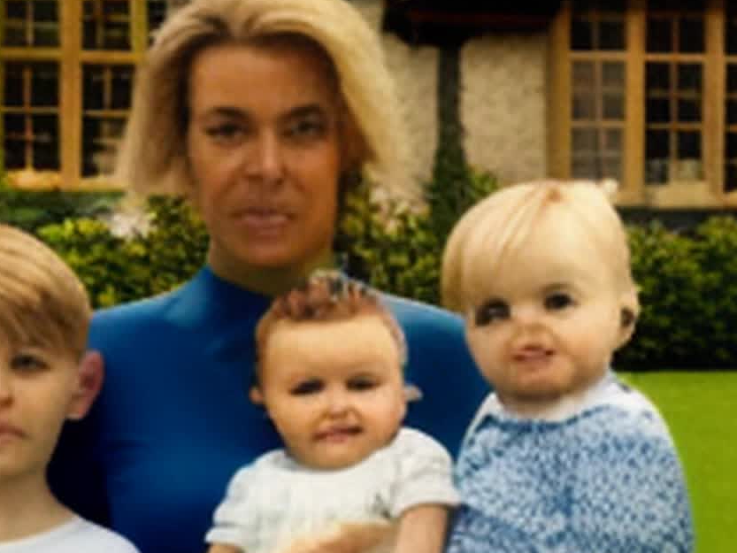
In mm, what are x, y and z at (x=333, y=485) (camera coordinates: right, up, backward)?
(-35, -208, -1836)

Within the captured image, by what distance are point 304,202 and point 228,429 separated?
29cm

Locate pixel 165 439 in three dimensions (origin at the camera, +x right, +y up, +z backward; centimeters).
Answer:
(-24, -19, -218)

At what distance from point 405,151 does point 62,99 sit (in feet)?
45.4

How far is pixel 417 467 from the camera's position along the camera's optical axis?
1.83 metres

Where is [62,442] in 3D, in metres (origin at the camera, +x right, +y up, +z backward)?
(-0.37, -0.20, -2.21)

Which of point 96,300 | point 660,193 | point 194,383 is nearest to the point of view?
point 194,383

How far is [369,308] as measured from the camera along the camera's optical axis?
6.21 ft

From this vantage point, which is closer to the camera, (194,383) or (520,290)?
(520,290)

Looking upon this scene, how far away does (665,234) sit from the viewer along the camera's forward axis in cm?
1577

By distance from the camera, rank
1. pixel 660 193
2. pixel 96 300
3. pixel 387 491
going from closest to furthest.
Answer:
pixel 387 491
pixel 96 300
pixel 660 193

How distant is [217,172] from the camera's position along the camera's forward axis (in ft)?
6.79

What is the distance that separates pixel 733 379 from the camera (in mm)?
14197

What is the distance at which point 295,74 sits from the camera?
205cm

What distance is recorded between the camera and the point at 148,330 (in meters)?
2.24

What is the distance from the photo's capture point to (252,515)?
6.15 feet

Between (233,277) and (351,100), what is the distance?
0.30 metres

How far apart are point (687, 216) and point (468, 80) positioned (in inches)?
90.0

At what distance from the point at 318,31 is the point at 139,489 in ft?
1.90

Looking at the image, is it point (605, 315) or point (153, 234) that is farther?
point (153, 234)

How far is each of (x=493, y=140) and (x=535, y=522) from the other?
14661 mm

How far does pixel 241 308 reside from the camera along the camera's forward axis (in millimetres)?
2223

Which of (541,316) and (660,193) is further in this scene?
(660,193)
